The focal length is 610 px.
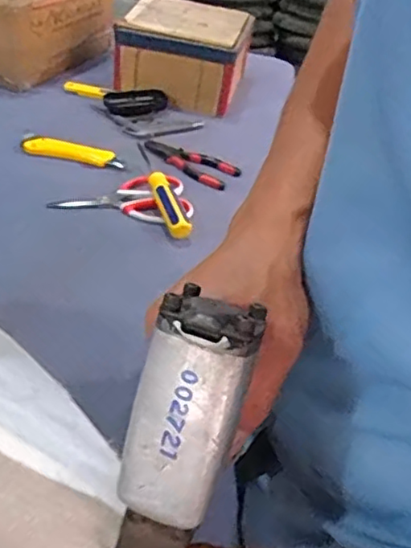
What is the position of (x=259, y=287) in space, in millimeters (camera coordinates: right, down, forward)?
(27, 6, 310)

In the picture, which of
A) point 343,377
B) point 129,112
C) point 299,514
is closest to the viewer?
point 343,377

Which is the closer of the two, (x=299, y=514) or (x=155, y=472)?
(x=155, y=472)

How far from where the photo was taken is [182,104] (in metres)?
1.060

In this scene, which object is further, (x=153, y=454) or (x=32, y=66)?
(x=32, y=66)

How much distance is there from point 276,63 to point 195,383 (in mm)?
1140

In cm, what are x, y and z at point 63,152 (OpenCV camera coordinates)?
(-21.0, -18.1, 88.9)

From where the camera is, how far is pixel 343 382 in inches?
13.25

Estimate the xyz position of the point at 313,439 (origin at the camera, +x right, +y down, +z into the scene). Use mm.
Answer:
(63, 96, 369)

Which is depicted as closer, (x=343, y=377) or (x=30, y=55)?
(x=343, y=377)

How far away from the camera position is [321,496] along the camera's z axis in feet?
1.262

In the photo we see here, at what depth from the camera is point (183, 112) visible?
40.88 inches

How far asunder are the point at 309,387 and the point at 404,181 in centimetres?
14.1

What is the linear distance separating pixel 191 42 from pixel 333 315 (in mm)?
798

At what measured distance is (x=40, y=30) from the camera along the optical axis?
1.019 m

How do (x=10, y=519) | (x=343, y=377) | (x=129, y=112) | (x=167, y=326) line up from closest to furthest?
(x=167, y=326) < (x=10, y=519) < (x=343, y=377) < (x=129, y=112)

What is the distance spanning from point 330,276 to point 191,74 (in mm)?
790

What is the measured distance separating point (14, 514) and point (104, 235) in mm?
607

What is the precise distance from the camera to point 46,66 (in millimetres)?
1067

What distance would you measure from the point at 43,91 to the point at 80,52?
0.459 ft

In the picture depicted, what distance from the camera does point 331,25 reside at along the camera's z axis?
410mm

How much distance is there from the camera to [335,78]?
1.233 feet

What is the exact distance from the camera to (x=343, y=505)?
1.212 feet
